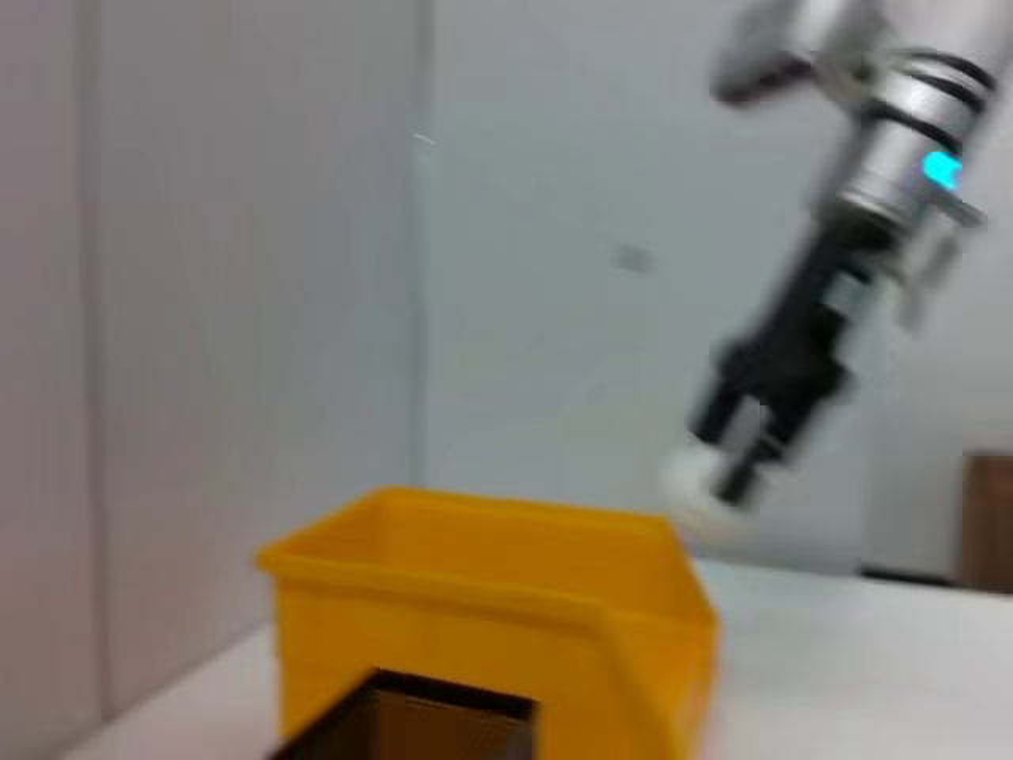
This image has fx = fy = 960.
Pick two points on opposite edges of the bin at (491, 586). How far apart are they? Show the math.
Real span: about 23.6 cm
Opposite edges: (275, 609), (716, 641)
Span in the image = sqrt((716 - 275)^2 + (641 - 609)^2) = 442 px
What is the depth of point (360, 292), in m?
0.793
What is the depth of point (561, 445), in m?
0.878
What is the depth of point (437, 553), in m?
0.591
